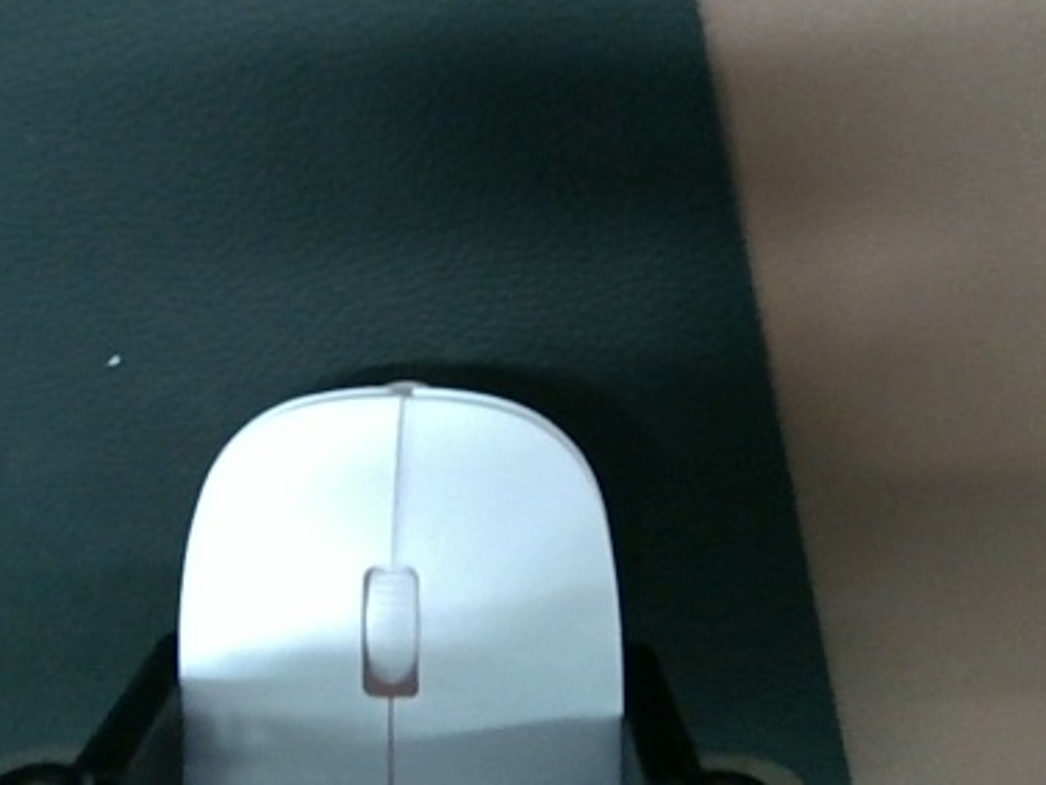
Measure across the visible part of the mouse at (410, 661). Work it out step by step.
Real size ≈ 5.7 cm
Endpoints: (181, 661), (620, 661)
Size in pixels = 620 − 181 = 439 px
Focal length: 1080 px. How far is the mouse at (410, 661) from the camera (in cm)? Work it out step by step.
Distance from the camera = focal length × real size / size in pixels = 1080 × 5.7 / 439 = 14.0 cm
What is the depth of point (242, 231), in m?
0.149
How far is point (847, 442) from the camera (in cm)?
14.7
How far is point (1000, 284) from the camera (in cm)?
13.8
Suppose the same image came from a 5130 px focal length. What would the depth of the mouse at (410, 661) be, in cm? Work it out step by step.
Distance from the camera = focal length × real size / size in pixels = 5130 × 5.7 / 439 = 66.6 cm
